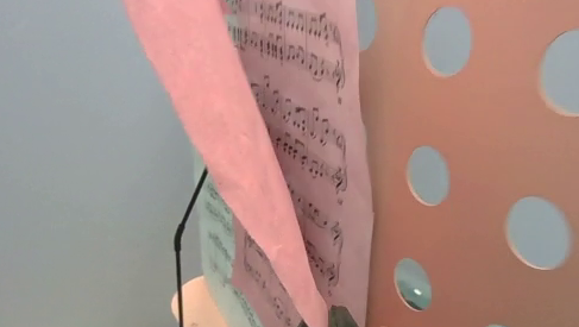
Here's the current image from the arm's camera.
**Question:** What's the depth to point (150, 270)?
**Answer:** Roughly 86.7 centimeters

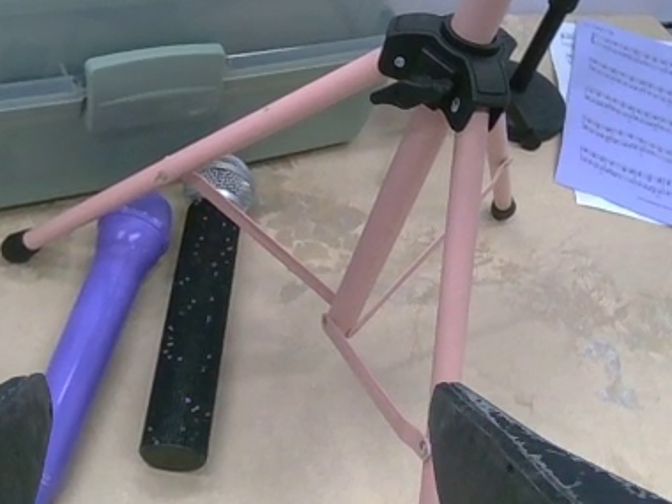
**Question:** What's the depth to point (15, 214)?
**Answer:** Roughly 52.3 centimeters

